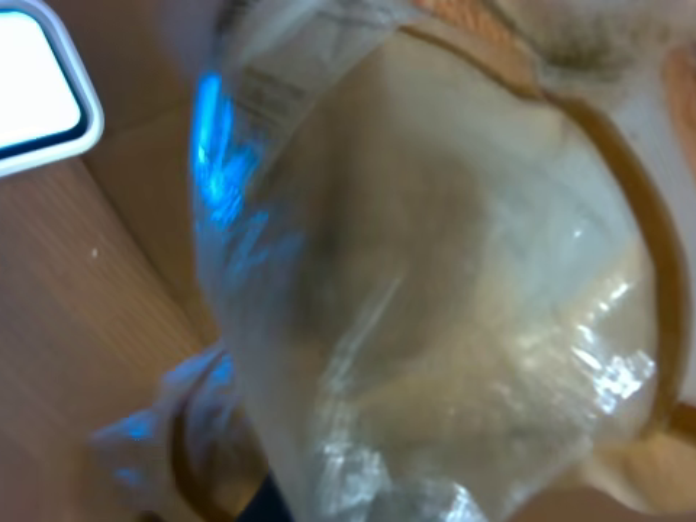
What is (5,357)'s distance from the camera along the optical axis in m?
0.279

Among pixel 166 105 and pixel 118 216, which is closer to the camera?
pixel 166 105

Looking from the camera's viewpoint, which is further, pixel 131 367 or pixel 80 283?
pixel 131 367

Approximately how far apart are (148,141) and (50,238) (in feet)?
0.299

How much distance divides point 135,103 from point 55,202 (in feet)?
0.281

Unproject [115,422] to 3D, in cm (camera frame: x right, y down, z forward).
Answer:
(-16.5, 11.5, 33.6)

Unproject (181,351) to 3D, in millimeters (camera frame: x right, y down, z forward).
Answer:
(-139, 76, 397)

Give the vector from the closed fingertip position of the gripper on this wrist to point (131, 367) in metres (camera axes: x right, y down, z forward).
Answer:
(-0.163, 0.045, 0.258)

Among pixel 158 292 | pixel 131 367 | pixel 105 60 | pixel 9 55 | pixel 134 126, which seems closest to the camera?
pixel 9 55

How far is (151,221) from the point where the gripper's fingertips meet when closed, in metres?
0.324

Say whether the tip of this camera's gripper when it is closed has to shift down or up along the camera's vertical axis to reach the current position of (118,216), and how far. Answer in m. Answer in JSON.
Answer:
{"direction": "up", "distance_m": 0.068}

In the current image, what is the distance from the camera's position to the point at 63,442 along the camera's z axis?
0.302 meters

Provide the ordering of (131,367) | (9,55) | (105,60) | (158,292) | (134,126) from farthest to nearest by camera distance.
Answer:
(158,292) → (131,367) → (134,126) → (105,60) → (9,55)

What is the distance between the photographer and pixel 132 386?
35.2 centimetres

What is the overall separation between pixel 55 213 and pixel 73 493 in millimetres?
183

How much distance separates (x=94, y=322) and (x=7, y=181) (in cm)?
10.6

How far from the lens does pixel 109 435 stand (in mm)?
330

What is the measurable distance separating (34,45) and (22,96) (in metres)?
0.026

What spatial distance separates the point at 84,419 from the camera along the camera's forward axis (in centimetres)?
31.7

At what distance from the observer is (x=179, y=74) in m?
0.297

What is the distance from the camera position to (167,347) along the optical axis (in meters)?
0.385

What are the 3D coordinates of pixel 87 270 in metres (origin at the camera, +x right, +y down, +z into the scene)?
(-0.183, 0.007, 0.333)

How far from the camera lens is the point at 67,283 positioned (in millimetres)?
318

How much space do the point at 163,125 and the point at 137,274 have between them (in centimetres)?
12.0

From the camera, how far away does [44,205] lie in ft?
1.020
